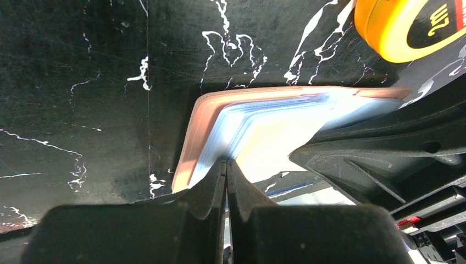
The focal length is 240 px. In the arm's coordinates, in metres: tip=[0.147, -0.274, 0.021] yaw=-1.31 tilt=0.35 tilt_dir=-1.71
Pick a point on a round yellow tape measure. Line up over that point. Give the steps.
Round yellow tape measure: pixel (406, 27)
Where the gripper would land: (219, 146)
Gap right in the image ≈ 0.064 m
Gap up in the image ≈ 0.086 m
Image right, in the arm's axes = (cos(yaw), sin(yaw)) = (cos(-1.31), sin(-1.31)) = (0.258, -0.966)
Image up, in the arm's axes = (-sin(yaw), cos(yaw)) = (0.966, 0.258)
Move = gap right × image right + gap up × image up = 0.064 × (0.258, -0.966) + 0.086 × (0.966, 0.258) = (0.100, -0.040) m
New position = tip + move = (0.147, -0.274) + (0.100, -0.040) = (0.247, -0.314) m
Length of the move = √(0.100² + (-0.040)²) = 0.108 m
Lined up already (within 0.02 m)? 0.108 ≥ 0.02, so no
